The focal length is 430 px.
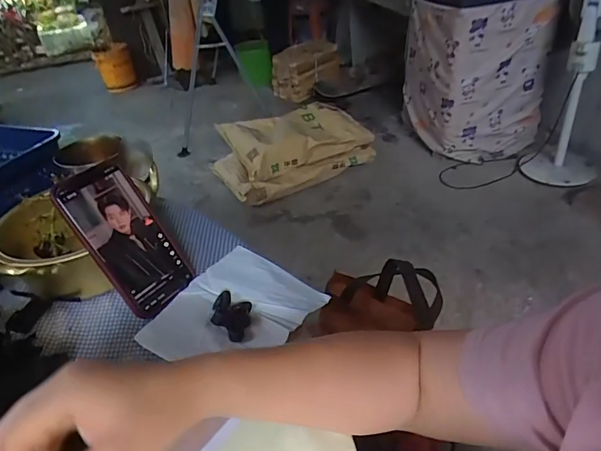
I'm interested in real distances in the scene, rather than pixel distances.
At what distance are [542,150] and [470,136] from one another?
0.360m

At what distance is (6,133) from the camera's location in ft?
2.286

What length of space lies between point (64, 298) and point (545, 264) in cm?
168.6

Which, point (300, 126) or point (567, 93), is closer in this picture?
point (567, 93)

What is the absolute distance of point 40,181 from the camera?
62.2 centimetres

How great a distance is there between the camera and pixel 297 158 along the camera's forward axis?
2.264 metres

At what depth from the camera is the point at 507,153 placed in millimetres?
2450

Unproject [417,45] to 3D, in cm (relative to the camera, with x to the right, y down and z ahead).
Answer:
(61.5, -95.3, 228.3)

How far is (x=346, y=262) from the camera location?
1.747m

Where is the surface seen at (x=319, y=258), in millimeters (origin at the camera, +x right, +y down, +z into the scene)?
(76, 131, 1742)

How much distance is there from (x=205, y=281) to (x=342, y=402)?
0.227m

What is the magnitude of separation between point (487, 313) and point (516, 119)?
4.533ft

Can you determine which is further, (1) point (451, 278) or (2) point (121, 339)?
(1) point (451, 278)

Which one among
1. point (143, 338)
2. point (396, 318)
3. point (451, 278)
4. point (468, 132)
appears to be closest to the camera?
point (143, 338)

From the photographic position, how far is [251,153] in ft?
7.182

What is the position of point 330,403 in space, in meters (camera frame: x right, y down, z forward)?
(0.022, 0.129, 0.313)

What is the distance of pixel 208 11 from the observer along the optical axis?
8.088 ft

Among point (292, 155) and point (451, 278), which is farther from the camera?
point (292, 155)

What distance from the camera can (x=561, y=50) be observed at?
228.9cm

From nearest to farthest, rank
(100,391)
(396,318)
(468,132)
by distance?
(100,391)
(396,318)
(468,132)

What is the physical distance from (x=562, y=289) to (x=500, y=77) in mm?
1181

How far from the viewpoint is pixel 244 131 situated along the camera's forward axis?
231.0 cm

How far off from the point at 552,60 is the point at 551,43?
9.4 centimetres
